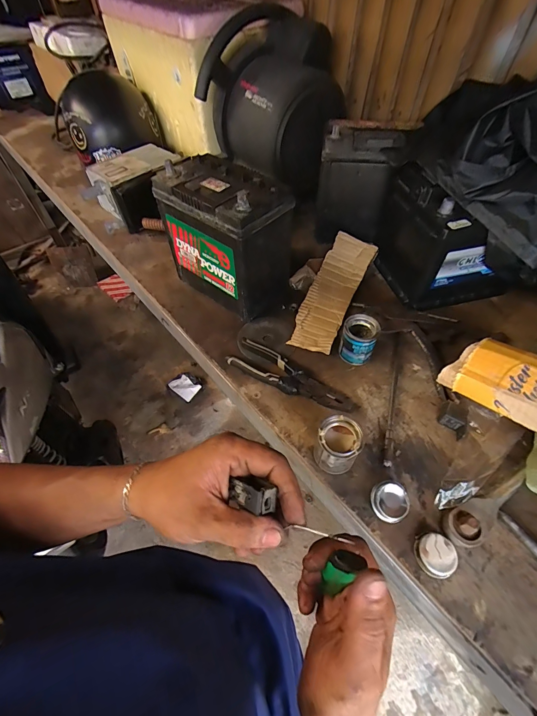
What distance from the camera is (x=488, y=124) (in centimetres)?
44.7

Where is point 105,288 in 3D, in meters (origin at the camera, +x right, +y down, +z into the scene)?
(-1.089, -0.467, 2.149)

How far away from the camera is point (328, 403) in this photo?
472 mm

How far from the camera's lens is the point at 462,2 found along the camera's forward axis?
1.877ft

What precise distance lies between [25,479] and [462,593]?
1.514ft

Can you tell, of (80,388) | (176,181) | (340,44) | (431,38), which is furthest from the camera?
(80,388)

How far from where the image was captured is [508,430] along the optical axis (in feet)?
1.473

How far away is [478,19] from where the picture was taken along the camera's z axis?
1.865 feet

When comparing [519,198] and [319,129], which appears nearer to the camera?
[519,198]

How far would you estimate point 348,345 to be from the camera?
1.673ft

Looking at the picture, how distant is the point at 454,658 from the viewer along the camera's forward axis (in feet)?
3.436

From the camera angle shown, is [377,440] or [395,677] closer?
[377,440]

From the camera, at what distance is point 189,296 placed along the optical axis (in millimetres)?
625

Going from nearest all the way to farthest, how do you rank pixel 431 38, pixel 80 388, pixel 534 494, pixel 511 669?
pixel 511 669, pixel 534 494, pixel 431 38, pixel 80 388

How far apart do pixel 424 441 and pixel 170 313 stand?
18.60 inches

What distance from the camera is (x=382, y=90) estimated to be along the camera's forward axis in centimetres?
74.1

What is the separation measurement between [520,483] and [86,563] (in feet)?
1.631

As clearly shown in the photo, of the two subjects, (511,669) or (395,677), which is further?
(395,677)

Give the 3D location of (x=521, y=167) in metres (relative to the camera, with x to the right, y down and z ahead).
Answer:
(0.342, -0.258, 0.435)

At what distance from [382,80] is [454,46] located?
0.514ft

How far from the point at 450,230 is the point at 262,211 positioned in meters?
0.278

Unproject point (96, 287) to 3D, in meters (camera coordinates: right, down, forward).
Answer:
(-1.139, -0.465, 2.128)

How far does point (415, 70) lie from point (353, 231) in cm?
34.5
